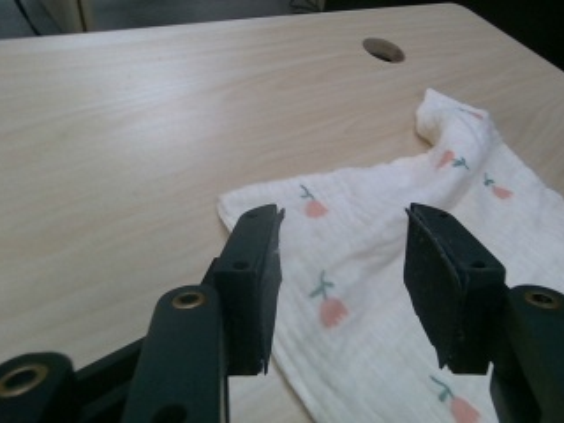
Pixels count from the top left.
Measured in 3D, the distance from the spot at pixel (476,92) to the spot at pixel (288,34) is 20.6 cm.
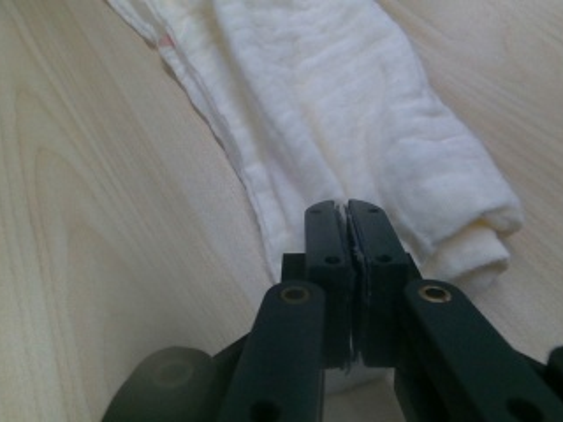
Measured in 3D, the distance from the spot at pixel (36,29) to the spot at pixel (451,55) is 19.7 cm.
